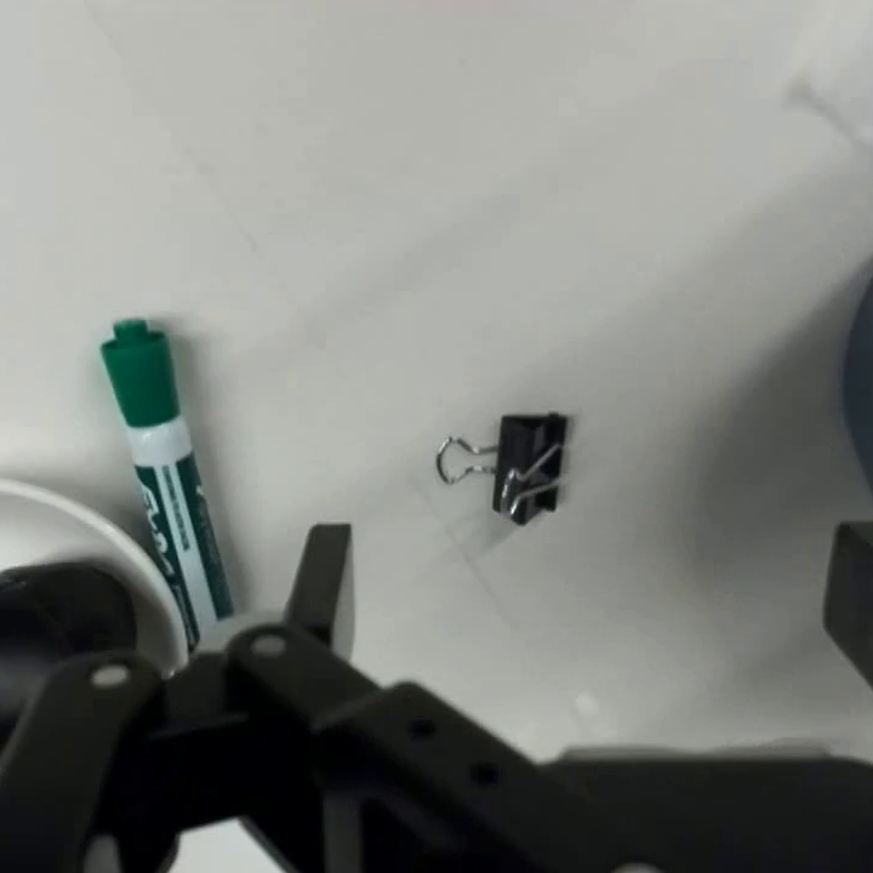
Give me a length estimate for the green cap. Tell me briefly. The length of the green cap is about 0.030 m.
Let me know the depth of the green cap. Tell me briefly. Relative to the camera, the green cap sits at a depth of 0.241 m.
open gripper how much for the green cap? Tell me briefly. The breadth of the green cap is about 0.017 m.
